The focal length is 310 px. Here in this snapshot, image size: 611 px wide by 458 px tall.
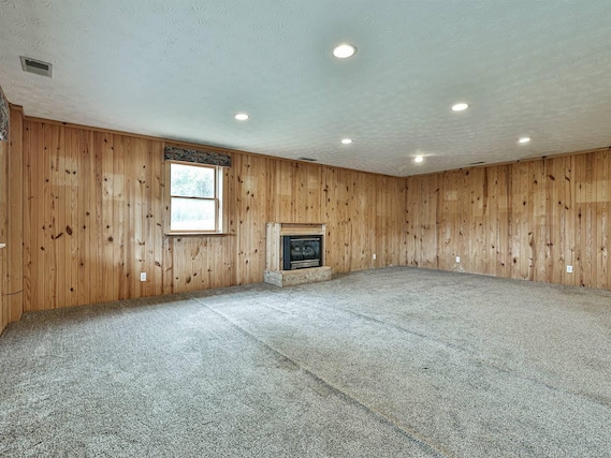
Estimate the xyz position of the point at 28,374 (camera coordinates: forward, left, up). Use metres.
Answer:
(2.16, 1.98, -1.05)

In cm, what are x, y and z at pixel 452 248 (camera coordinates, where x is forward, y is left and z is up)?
(748, -341, -45)

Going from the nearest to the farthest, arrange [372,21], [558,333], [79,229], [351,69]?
1. [372,21]
2. [351,69]
3. [558,333]
4. [79,229]

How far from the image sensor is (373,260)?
7776 mm

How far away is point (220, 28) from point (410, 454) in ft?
8.60

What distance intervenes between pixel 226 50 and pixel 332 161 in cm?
423

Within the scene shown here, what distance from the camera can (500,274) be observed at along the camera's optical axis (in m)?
6.70

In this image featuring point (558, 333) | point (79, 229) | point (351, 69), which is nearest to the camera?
point (351, 69)

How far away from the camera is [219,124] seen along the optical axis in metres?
3.93

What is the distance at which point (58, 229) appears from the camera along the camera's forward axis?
3.81 m

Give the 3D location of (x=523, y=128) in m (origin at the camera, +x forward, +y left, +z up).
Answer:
(4.18, -2.79, 1.30)

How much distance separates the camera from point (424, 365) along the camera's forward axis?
246 centimetres

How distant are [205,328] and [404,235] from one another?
21.2 feet

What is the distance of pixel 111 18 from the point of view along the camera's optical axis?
1.87m

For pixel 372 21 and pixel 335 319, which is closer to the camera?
pixel 372 21

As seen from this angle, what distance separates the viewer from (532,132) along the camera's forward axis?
172 inches

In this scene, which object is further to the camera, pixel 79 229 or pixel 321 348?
pixel 79 229

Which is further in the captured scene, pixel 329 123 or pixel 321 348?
pixel 329 123

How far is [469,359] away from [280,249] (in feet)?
11.7

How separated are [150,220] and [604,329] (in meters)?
5.57

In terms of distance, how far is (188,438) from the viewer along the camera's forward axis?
1581 millimetres

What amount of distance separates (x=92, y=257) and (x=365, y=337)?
3598 millimetres

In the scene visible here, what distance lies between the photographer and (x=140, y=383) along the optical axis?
2090mm
